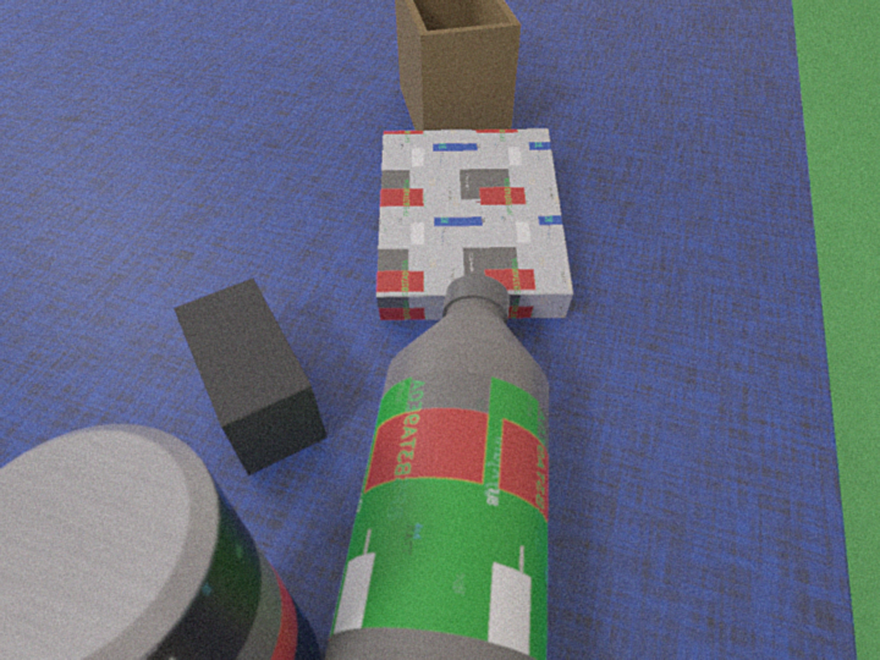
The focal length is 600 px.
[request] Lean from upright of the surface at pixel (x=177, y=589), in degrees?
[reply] About 45 degrees.
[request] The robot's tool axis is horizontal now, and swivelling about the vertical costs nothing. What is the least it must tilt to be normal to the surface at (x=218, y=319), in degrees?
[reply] About 90 degrees.
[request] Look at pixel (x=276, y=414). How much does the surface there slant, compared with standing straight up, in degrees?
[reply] About 0 degrees.
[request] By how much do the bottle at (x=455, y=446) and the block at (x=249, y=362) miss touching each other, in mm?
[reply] About 28 mm.
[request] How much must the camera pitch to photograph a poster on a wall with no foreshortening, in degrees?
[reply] About 50 degrees.
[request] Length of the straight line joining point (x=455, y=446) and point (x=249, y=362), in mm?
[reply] About 102 mm.
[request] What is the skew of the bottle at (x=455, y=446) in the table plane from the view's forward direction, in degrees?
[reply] About 7 degrees.
